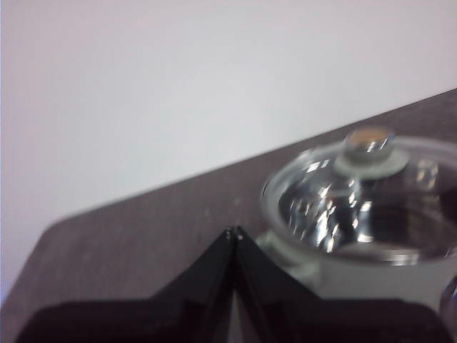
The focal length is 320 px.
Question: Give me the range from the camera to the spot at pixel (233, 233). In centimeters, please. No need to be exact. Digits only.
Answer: 12

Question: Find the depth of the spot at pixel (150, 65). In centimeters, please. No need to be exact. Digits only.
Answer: 71

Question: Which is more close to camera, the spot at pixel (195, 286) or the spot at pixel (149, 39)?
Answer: spot at pixel (195, 286)

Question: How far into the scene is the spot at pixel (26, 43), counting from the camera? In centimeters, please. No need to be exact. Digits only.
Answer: 63

